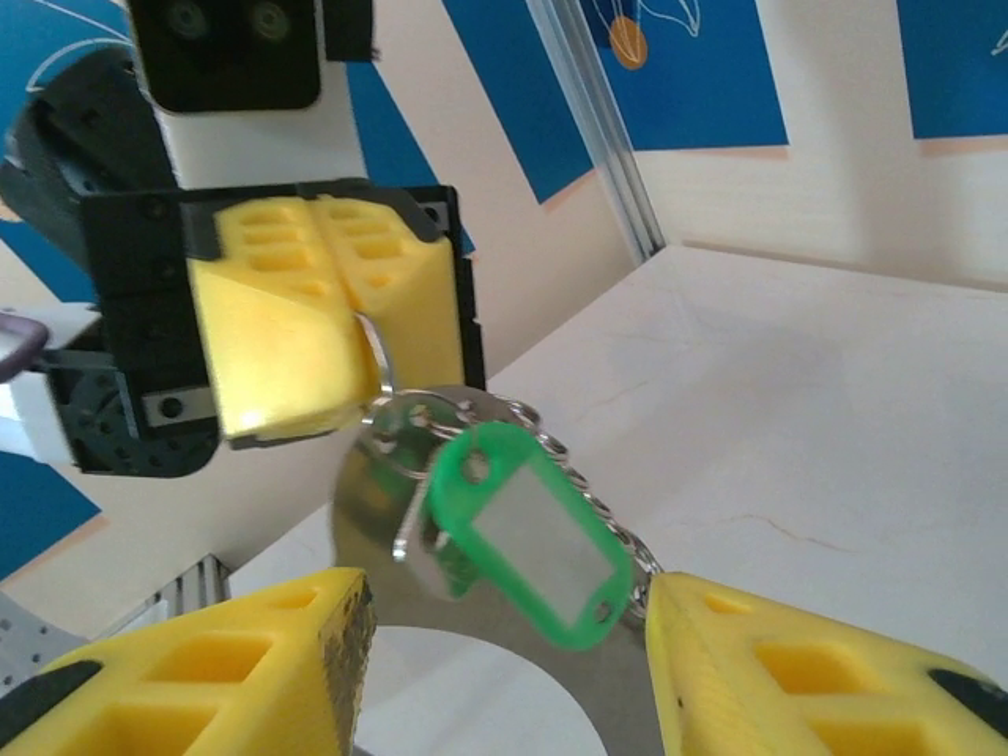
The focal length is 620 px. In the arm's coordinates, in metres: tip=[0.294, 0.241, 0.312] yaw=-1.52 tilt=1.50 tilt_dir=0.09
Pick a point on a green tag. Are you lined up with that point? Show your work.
Green tag: at (506, 503)
Spot straight below the gripper: (509, 599)
Error right in the image ≈ 0.005 m
Error up in the image ≈ 0.010 m
Image right, in the arm's axes = (cos(yaw), sin(yaw)) = (cos(-1.52), sin(-1.52)) = (0.051, -0.999)
Image up, in the arm's axes = (-sin(yaw), cos(yaw)) = (0.999, 0.051)
Move = error right × image right + error up × image up = 0.005 × (0.051, -0.999) + 0.010 × (0.999, 0.051) = (0.010, -0.004) m
Goal = tip + move = (0.294, 0.241) + (0.010, -0.004) = (0.304, 0.237) m
Length of the move = √(0.010² + (-0.004)²) = 0.011 m
Lined up (within 0.02 m)? 0.011 < 0.02, so yes
